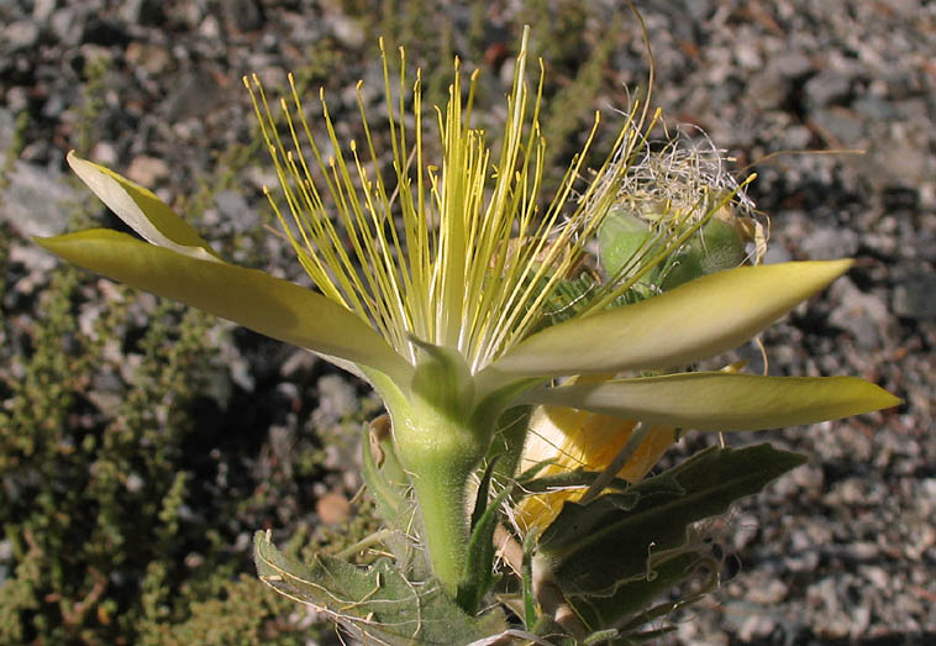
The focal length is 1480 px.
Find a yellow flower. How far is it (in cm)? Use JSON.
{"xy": [469, 293], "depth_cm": 20.2}
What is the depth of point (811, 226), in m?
0.528
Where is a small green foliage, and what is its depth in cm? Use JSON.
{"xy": [651, 516], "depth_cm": 20.2}
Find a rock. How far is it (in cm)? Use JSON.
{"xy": [861, 314], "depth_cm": 50.5}
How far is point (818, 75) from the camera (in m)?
0.602
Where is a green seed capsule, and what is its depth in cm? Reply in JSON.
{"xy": [705, 255], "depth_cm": 20.8}
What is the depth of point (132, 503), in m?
0.389
